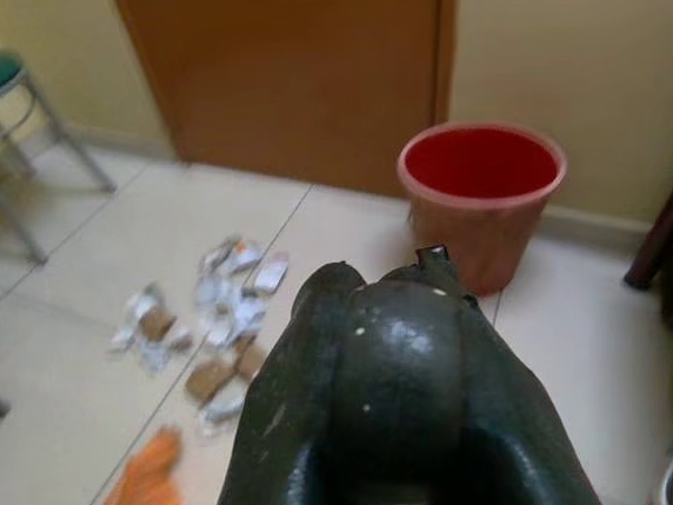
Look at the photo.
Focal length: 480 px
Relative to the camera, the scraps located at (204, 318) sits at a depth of 40.6 inches.
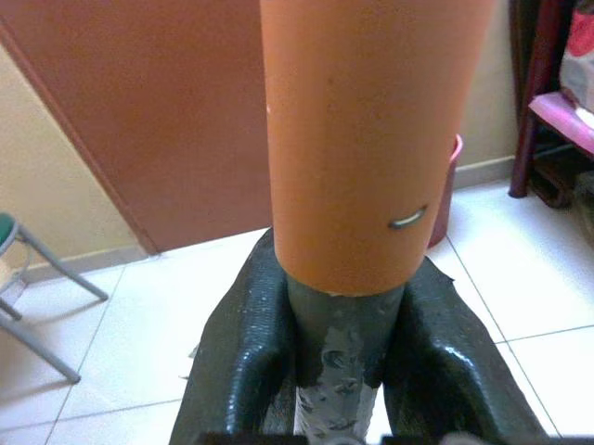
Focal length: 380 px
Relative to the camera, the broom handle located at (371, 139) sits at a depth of 2.1 inches.
